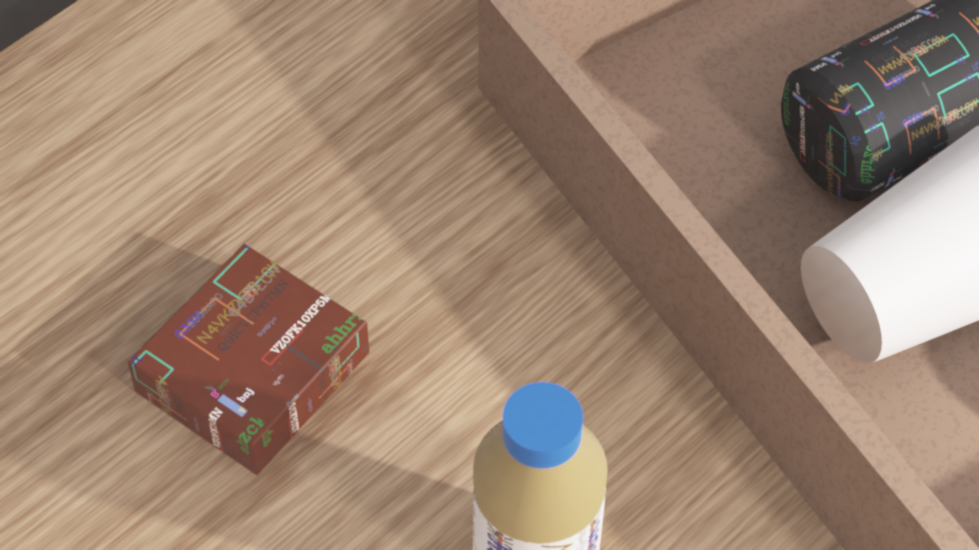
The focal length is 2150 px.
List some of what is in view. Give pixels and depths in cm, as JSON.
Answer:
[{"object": "box", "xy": [249, 357], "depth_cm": 93.6}]

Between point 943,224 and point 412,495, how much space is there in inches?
10.05

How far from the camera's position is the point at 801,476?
3.021 feet

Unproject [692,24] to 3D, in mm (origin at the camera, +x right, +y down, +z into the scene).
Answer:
(101, -126, 1075)

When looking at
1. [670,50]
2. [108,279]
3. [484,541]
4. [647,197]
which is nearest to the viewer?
[484,541]

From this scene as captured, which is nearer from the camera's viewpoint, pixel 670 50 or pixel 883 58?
pixel 883 58

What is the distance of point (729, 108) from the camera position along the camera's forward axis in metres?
1.045

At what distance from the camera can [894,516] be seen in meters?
0.857

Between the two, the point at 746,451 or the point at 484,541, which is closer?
the point at 484,541

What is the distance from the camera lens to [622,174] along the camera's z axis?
3.095 feet

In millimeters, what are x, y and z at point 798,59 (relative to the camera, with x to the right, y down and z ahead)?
(152, -106, 1063)

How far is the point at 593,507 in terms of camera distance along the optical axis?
826mm

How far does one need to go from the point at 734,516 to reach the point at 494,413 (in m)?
0.115

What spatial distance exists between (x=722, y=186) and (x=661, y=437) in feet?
0.457

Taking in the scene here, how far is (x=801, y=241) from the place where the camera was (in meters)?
1.002

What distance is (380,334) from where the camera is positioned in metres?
0.976

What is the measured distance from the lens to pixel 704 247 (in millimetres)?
912

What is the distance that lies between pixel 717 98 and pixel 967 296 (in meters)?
0.185
